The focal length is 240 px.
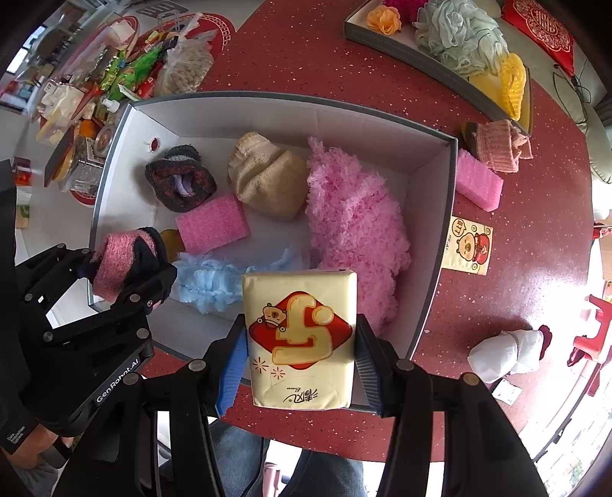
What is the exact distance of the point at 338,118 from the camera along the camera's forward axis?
14.6 centimetres

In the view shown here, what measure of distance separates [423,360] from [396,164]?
0.215 meters

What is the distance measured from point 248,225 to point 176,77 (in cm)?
45.2

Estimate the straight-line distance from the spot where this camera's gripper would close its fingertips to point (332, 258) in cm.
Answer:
6.1

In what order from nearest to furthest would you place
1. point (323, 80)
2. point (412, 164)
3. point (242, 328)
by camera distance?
point (242, 328) < point (412, 164) < point (323, 80)

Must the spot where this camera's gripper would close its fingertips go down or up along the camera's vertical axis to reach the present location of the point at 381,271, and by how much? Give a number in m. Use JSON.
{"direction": "up", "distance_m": 0.029}

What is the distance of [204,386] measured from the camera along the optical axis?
0.068m

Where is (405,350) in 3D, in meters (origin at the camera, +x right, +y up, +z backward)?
(0.072, -0.061, -0.142)

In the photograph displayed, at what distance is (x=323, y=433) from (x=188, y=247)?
28.0 cm

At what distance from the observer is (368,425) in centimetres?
23.8

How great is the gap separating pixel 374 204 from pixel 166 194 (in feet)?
0.592

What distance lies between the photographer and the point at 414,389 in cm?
6.2

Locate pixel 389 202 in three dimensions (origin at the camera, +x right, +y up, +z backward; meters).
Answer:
(0.067, 0.044, -0.163)

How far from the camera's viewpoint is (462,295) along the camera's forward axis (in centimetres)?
21.9

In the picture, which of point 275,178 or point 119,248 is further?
point 275,178

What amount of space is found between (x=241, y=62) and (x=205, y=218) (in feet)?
0.745

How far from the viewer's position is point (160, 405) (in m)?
0.061

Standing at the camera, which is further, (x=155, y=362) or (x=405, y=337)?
(x=155, y=362)

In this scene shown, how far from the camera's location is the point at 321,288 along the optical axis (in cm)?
10.1

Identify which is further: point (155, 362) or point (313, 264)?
point (155, 362)

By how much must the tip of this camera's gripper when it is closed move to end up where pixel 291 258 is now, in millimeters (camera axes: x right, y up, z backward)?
(-8, 39, -68)

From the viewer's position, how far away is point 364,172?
0.166m

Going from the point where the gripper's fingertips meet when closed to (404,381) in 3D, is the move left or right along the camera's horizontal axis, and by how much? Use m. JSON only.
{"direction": "right", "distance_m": 0.035}

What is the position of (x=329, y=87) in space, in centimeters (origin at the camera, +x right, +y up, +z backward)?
(3.4, 20.4, -22.0)

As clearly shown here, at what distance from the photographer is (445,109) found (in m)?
0.206

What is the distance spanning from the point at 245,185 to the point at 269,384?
0.509 ft

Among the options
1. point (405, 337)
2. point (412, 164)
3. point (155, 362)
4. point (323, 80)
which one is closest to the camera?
point (405, 337)
